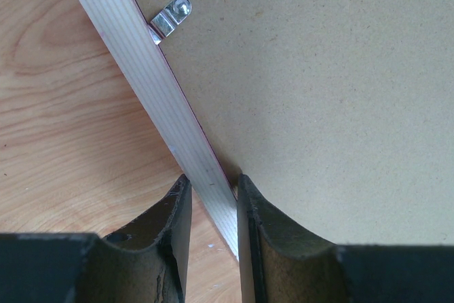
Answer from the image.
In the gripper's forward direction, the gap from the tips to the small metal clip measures 0.029 meters.
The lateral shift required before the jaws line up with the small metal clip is 0.015 meters to the left.
